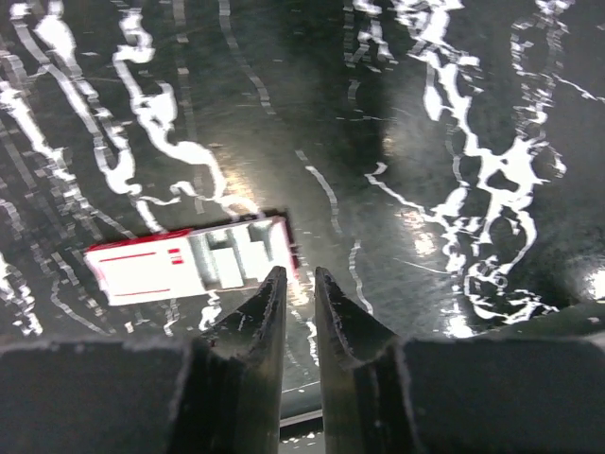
The gap from the gripper tips to the red-and-white staple box @ [189, 264] is around 3.7 inches.
